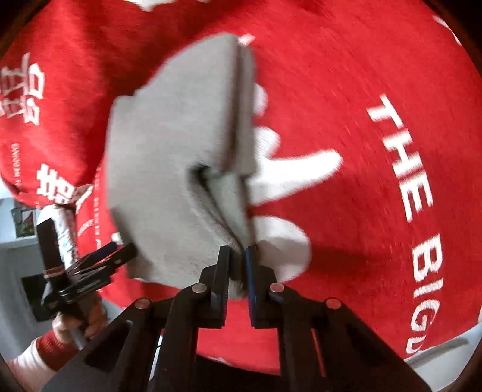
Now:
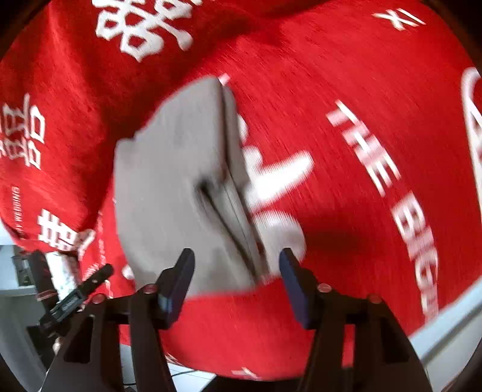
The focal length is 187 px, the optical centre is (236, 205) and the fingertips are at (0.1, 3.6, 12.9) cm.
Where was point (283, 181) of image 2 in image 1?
[301, 175]
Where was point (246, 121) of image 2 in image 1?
[266, 92]
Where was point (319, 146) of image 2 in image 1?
[352, 143]
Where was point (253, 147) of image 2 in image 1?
[270, 125]
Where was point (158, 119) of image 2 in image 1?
[162, 77]
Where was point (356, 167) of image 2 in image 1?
[389, 180]
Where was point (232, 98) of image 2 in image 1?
[252, 63]
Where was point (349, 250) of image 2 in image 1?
[355, 275]
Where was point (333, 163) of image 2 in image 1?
[364, 168]
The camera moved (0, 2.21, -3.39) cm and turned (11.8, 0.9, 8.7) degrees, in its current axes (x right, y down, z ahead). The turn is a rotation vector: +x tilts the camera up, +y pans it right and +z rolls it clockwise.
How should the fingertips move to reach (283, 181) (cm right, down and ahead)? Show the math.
Match in image 1: (301, 175)
Lens distortion: small
Corrected for the turn = (301, 175) rotated by (-11.8, -0.9, -8.7) degrees = (294, 205)
Shift in y = 205 - 181 = 24 px
Pixels from centre = 205 - 205 = 0 px
Depth = (focal length × move down - pixels from centre × move ahead) / shift = (187 × 2.21 - 0 × (-3.39)) / 24 = (413.27 - 0) / 24 = 413.27 / 24 = 17.2 cm
Right of the camera = (x - centre x) × depth / focal length = (283 - 236) × 17.2 / 187 = 4.3 cm
Down from the camera = (y - centre y) × depth / focal length = (181 - 205) × 17.2 / 187 = -2.2 cm
Offset = (right, down, depth) - fingertips = (4.3, -2.2, 17.2) - (0.1, 3.6, 12.9) = (4.2, -5.8, 4.3) cm
Between the fingers? no
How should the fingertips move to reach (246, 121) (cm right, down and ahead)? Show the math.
Match in image 1: (266, 92)
Lens distortion: too large to triangulate
Depth by eye ≈ 20.0 cm
Right of the camera ≈ 1.1 cm
Down from the camera ≈ -9.7 cm
Offset = (right, down, depth) - fingertips = (1.1, -9.7, 20.0) - (0.1, 3.6, 12.9) = (1.0, -13.3, 7.1) cm
Between the fingers? no
